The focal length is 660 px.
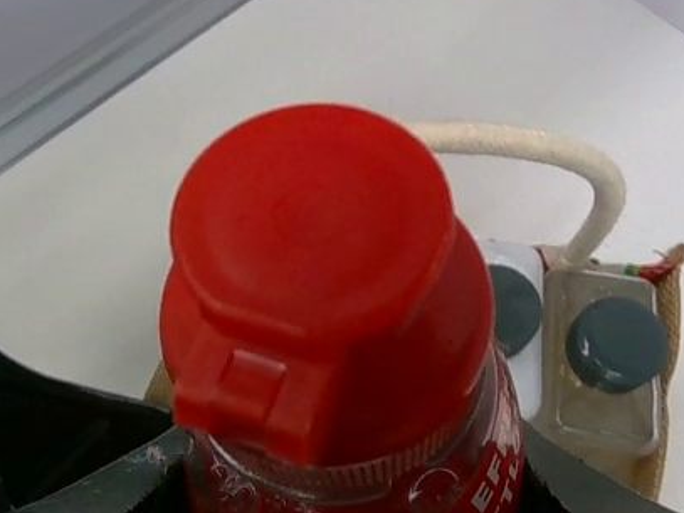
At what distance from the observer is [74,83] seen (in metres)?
0.534

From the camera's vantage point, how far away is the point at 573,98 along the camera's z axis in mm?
507

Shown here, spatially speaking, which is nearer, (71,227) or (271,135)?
(271,135)

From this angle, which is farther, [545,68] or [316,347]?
[545,68]

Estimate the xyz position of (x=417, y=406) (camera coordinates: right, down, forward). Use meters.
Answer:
(0.008, 0.016, 0.067)

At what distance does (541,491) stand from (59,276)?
0.415 metres

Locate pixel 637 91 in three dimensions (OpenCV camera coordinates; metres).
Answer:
(0.231, -0.128, 0.510)

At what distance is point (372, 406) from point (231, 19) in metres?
0.524

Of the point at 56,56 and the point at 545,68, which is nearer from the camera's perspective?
the point at 545,68

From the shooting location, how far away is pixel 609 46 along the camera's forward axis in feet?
1.742

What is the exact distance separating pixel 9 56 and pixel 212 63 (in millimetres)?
166

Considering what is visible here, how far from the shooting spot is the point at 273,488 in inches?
2.89

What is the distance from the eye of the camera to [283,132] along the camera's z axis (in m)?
0.073

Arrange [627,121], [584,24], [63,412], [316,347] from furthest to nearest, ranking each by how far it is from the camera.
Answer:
[584,24], [627,121], [63,412], [316,347]

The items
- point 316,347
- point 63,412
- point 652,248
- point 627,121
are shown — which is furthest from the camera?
point 627,121

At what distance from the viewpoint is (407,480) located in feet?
0.242

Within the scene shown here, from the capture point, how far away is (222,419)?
64 mm

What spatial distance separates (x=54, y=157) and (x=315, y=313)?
18.60 inches

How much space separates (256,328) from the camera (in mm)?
63

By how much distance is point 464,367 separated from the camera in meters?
0.070

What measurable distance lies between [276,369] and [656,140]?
50.1cm

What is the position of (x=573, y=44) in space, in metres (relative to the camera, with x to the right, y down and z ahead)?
(0.186, -0.169, 0.531)

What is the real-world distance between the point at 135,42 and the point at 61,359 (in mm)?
273
